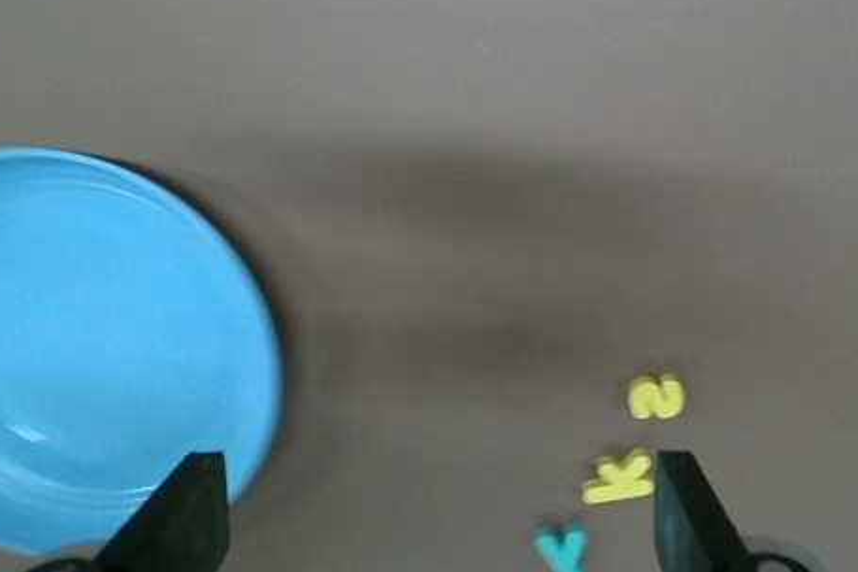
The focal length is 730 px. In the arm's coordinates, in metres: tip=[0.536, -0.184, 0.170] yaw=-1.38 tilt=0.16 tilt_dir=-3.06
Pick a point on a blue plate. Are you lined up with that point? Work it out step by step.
Blue plate: at (49, 335)
Spot straight below the gripper: (472, 232)
Offset right in the image ~ -0.202 m
Offset up in the image ~ -0.047 m
Image right, in the arm's axes = (cos(yaw), sin(yaw)) = (cos(-1.38), sin(-1.38)) = (0.190, -0.982)
Image up, in the arm's axes = (-sin(yaw), cos(yaw)) = (0.982, 0.190)
Move = offset right * image right + offset up * image up = -0.202 * (0.190, -0.982) + (-0.047) * (0.982, 0.190) = (-0.085, 0.189) m
New position = tip + move = (0.536, -0.184) + (-0.085, 0.189) = (0.451, 0.005) m
Distance to move = sqrt((-0.085)**2 + 0.189**2) = 0.207 m
Lined up (within 0.02 m)? 0.207 >= 0.02, so no
